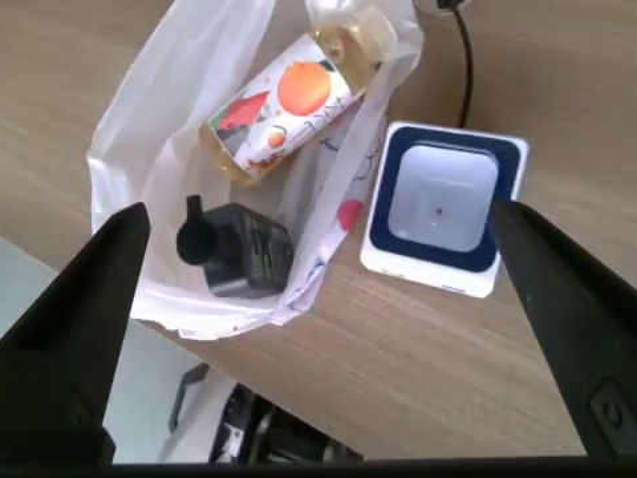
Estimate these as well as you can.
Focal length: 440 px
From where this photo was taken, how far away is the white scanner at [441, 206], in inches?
11.5 inches
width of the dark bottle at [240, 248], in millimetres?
64 millimetres
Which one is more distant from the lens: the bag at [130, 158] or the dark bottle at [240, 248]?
the bag
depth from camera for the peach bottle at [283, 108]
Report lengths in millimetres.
341 millimetres
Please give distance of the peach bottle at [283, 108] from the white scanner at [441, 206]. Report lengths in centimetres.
14.2 centimetres
